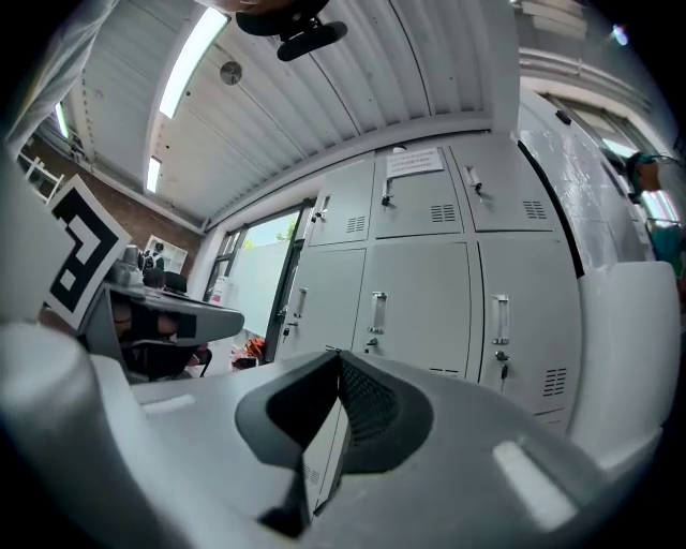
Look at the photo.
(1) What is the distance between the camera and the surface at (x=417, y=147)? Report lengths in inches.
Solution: Depth: 44.1 in.
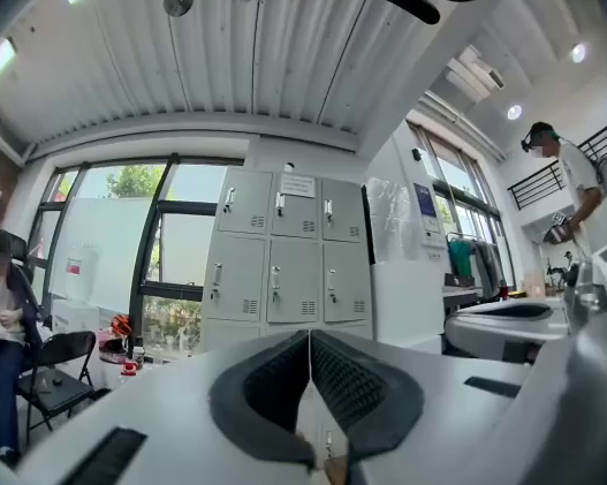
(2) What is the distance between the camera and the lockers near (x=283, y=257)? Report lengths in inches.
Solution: Depth: 35.1 in.
